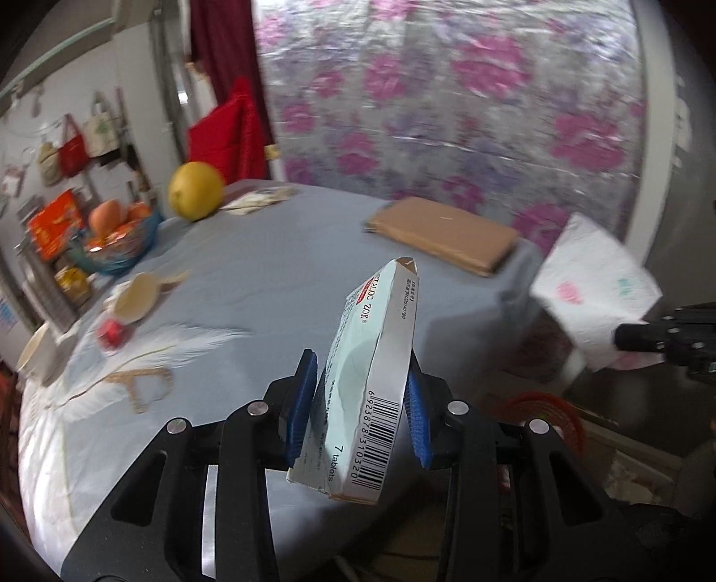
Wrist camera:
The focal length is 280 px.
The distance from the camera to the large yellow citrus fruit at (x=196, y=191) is 481 mm.
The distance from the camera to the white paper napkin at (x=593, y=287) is 134 mm.
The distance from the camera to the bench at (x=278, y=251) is 346 mm.
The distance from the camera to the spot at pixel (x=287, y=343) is 224 mm.
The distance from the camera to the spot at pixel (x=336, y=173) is 642 mm.
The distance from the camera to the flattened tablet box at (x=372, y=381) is 91 mm.
